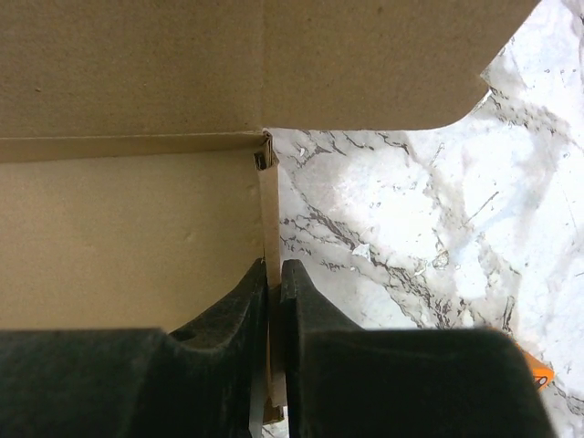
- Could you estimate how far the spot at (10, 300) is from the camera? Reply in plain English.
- From the lens, the spot at (10, 300) is about 15.3 cm away.
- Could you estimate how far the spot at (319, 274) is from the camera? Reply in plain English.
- From the lens, the spot at (319, 274) is about 17.4 cm away.
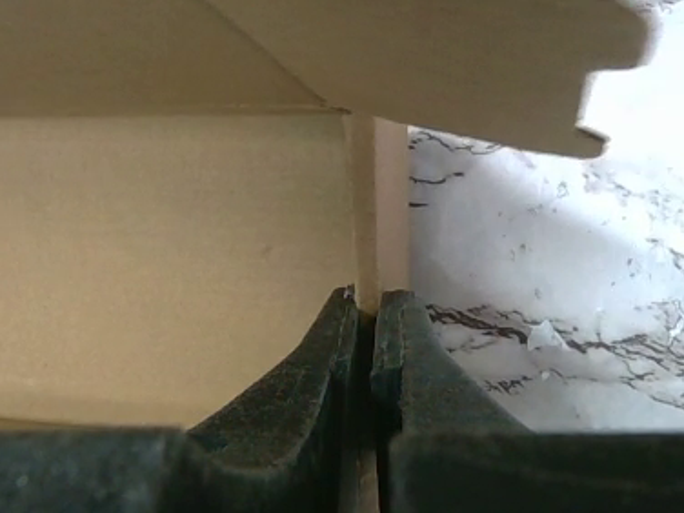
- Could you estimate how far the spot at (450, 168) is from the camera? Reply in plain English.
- From the lens, the spot at (450, 168) is about 19.4 cm away.
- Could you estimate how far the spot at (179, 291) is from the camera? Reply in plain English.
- From the lens, the spot at (179, 291) is about 19.1 cm away.
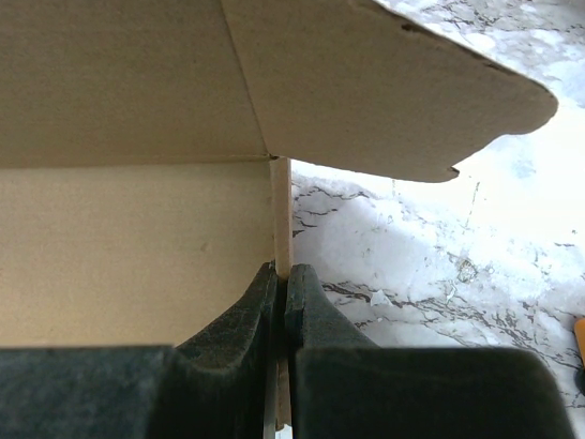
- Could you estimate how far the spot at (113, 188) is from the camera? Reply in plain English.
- From the lens, the spot at (113, 188) is about 18.2 cm away.
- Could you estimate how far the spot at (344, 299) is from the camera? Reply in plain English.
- From the lens, the spot at (344, 299) is about 20.9 cm away.
